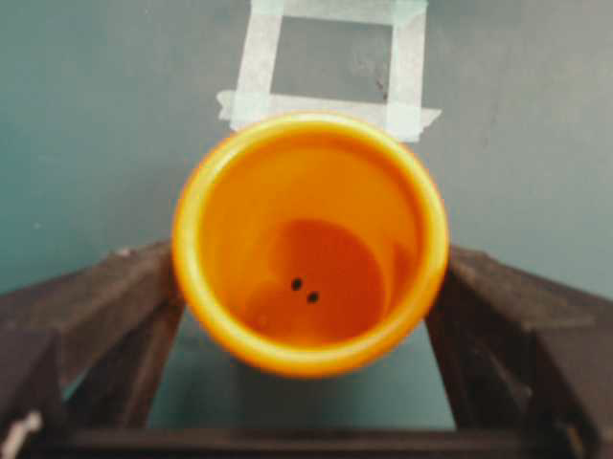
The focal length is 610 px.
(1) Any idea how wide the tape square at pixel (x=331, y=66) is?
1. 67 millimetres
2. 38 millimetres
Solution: 2.
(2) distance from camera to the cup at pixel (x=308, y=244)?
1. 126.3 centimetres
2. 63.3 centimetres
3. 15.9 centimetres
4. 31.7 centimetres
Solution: 3.
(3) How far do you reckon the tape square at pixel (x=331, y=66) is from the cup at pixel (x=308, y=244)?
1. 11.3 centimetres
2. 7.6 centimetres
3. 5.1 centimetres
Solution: 2.
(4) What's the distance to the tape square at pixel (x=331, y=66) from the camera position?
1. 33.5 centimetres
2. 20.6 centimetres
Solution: 2.
